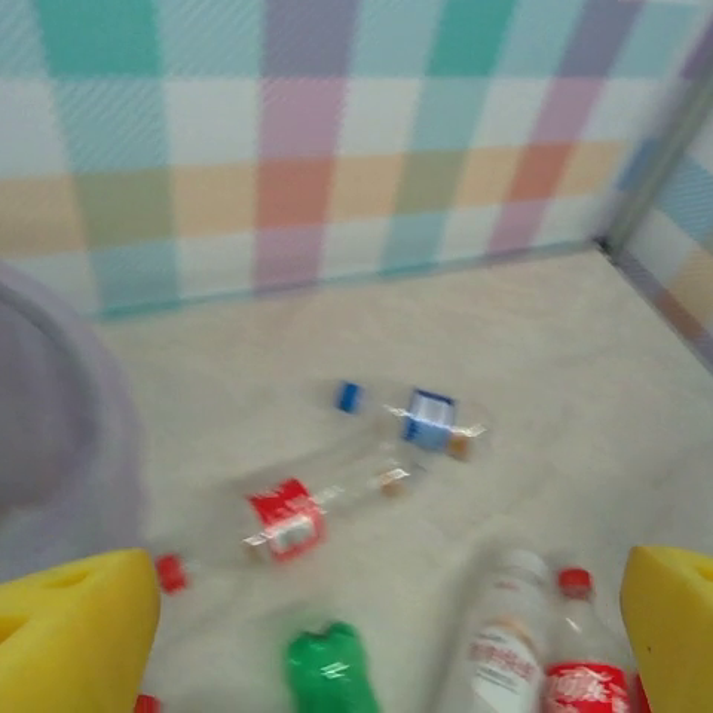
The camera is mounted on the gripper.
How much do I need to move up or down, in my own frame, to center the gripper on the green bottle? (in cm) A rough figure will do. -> 30 cm down
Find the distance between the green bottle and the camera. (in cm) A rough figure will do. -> 41 cm
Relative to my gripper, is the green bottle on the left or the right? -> left
